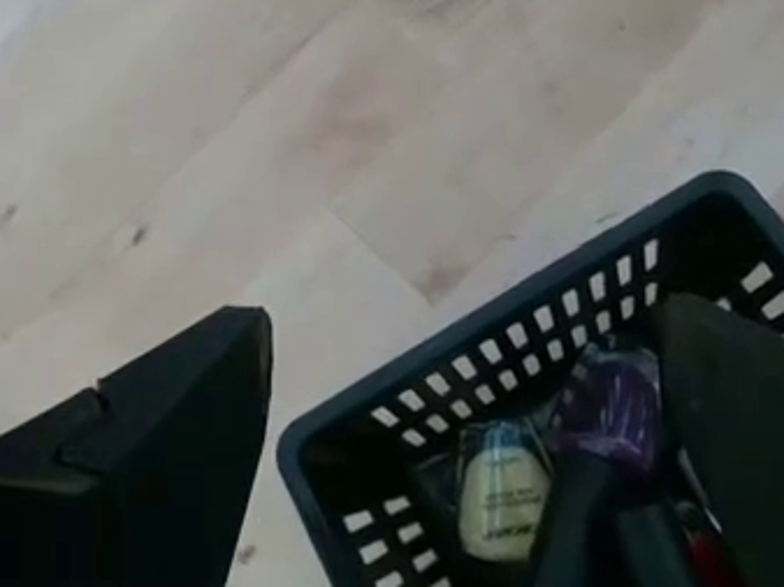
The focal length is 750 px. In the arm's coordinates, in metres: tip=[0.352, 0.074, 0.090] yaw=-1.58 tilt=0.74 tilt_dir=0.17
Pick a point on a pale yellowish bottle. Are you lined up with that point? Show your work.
Pale yellowish bottle: at (499, 488)
Going straight down, the gripper lands at: (487, 379)
Gap right in the picture ≈ 0.001 m
Gap up in the picture ≈ -0.023 m
Picture right, in the arm's axes = (cos(yaw), sin(yaw)) = (cos(-1.58), sin(-1.58)) = (-0.009, -1.000)
Picture up, in the arm's axes = (-sin(yaw), cos(yaw)) = (1.000, -0.009)
Move = gap right * picture right + gap up * picture up = 0.001 * (-0.009, -1.000) + (-0.023) * (1.000, -0.009) = (-0.023, -0.001) m
New position = tip + move = (0.352, 0.074) + (-0.023, -0.001) = (0.329, 0.073) m
Distance to move = sqrt((-0.023)^2 + (-0.001)^2) = 0.023 m
Lined up (within 0.02 m)? 0.023 >= 0.02, so no
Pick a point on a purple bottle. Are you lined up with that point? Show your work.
Purple bottle: at (608, 407)
Going straight down, the gripper lands at: (487, 379)
Gap right in the picture ≈ 0.027 m
Gap up in the picture ≈ -0.006 m
Picture right, in the arm's axes = (cos(yaw), sin(yaw)) = (cos(-1.58), sin(-1.58)) = (-0.009, -1.000)
Picture up, in the arm's axes = (-sin(yaw), cos(yaw)) = (1.000, -0.009)
Move = gap right * picture right + gap up * picture up = 0.027 * (-0.009, -1.000) + (-0.006) * (1.000, -0.009) = (-0.006, -0.027) m
New position = tip + move = (0.352, 0.074) + (-0.006, -0.027) = (0.346, 0.047) m
Distance to move = sqrt((-0.006)^2 + (-0.027)^2) = 0.028 m
Lined up (within 0.02 m)? 0.028 >= 0.02, so no
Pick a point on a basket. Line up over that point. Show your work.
Basket: at (622, 353)
Going straight down, the gripper lands at: (487, 379)
Gap right in the picture ≈ 0.032 m
Gap up in the picture ≈ 0.007 m
Picture right, in the arm's axes = (cos(yaw), sin(yaw)) = (cos(-1.58), sin(-1.58)) = (-0.009, -1.000)
Picture up, in the arm's axes = (-sin(yaw), cos(yaw)) = (1.000, -0.009)
Move = gap right * picture right + gap up * picture up = 0.032 * (-0.009, -1.000) + 0.007 * (1.000, -0.009) = (0.007, -0.032) m
New position = tip + move = (0.352, 0.074) + (0.007, -0.032) = (0.359, 0.042) m
Distance to move = sqrt(0.007^2 + (-0.032)^2) = 0.033 m
Lined up before moving (within 0.02 m)? 0.033 >= 0.02, so no
